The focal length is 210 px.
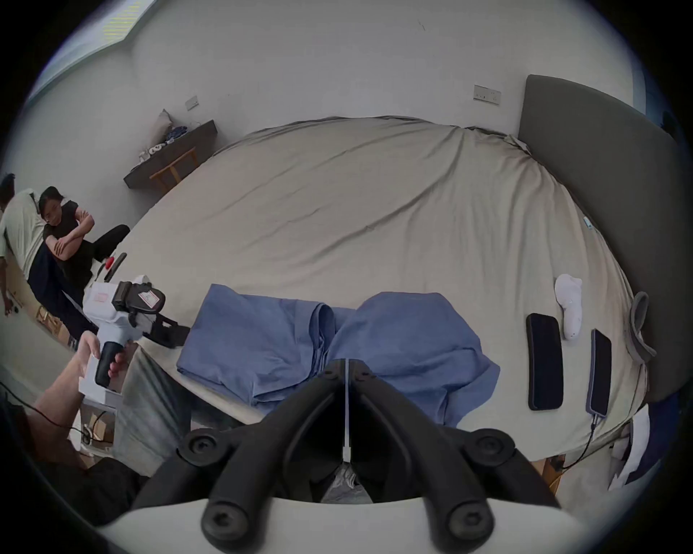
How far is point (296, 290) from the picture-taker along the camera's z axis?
1.034 feet

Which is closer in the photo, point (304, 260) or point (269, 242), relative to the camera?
point (304, 260)

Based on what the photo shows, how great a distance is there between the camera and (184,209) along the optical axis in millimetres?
586

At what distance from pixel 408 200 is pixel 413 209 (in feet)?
0.121

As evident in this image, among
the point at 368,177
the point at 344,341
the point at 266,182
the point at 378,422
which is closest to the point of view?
the point at 378,422

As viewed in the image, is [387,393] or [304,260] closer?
[387,393]

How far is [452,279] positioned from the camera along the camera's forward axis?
0.298 m

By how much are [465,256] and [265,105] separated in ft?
5.299

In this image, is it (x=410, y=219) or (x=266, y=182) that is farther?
(x=266, y=182)

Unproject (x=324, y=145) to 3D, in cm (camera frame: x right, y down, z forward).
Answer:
(-9.0, -54.5, 73.1)

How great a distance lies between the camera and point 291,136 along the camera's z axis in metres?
0.924

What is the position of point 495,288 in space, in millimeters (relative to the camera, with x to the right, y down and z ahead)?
(242, 17, 279)

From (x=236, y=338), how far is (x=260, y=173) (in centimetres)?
62.2

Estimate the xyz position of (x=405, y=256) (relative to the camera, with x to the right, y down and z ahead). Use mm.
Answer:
(99, -34, 334)

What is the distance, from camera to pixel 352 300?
29.3 cm

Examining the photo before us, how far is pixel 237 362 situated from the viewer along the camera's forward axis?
0.222m

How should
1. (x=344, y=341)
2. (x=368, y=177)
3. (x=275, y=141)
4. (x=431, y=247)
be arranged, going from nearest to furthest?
(x=344, y=341)
(x=431, y=247)
(x=368, y=177)
(x=275, y=141)

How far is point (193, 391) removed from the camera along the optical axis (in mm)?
218

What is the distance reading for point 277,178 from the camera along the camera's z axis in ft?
1.887

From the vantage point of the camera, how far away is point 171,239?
474 mm

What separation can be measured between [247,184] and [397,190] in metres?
0.482

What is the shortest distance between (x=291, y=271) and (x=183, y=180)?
3.762 ft

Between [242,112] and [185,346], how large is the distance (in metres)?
1.713
